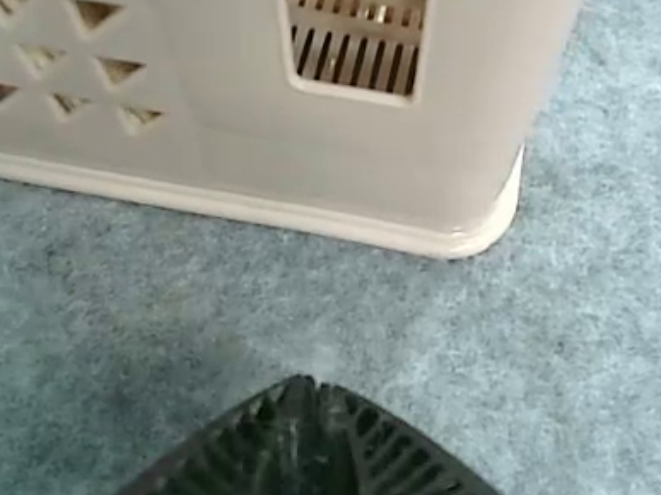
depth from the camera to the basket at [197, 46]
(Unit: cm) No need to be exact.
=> 14
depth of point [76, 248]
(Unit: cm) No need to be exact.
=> 19
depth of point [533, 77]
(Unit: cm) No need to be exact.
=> 13
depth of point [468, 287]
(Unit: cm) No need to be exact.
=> 18
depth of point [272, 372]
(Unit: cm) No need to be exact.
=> 17
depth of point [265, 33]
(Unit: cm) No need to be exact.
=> 13
